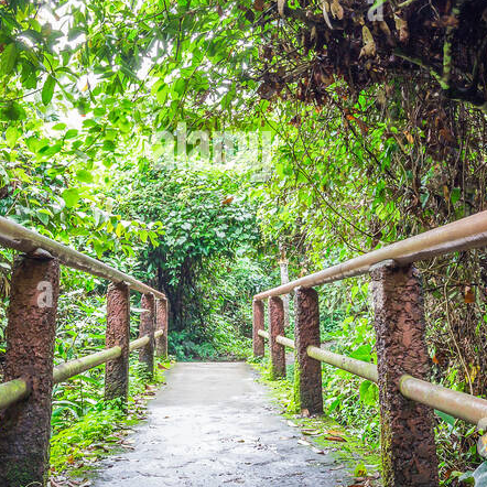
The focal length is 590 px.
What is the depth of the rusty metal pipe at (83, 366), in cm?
260.2
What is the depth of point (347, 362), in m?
2.520
